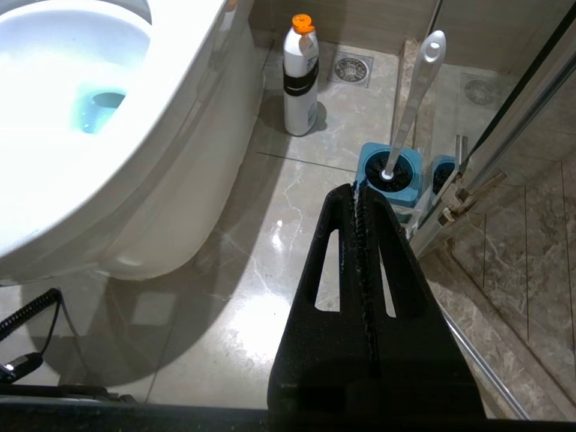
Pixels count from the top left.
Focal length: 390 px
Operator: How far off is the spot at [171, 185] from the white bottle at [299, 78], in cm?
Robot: 31.0 cm
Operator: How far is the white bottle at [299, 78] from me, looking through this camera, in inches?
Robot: 27.6 in
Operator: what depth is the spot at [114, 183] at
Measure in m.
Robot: 0.364 m
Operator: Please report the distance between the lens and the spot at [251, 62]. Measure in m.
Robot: 0.784 m
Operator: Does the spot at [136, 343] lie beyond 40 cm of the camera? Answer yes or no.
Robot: yes
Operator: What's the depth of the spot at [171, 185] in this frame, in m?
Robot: 0.562 m
